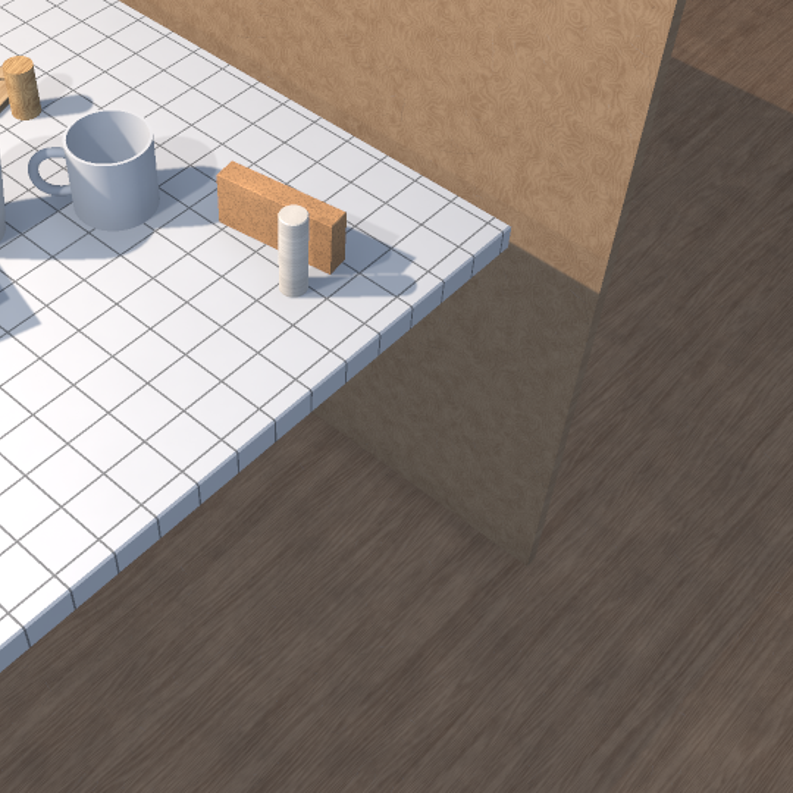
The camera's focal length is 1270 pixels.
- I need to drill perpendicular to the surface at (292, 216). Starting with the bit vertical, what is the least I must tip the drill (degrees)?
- Approx. 1°
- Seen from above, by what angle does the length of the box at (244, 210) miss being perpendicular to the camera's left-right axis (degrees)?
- Approx. 63°
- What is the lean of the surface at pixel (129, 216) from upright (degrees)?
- Approx. 0°
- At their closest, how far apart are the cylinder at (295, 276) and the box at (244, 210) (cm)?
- Approx. 2 centimeters
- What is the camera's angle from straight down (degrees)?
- Approx. 40°
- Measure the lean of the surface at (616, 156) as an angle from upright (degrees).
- Approx. 0°
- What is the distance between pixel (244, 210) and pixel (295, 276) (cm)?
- Approx. 9 centimeters
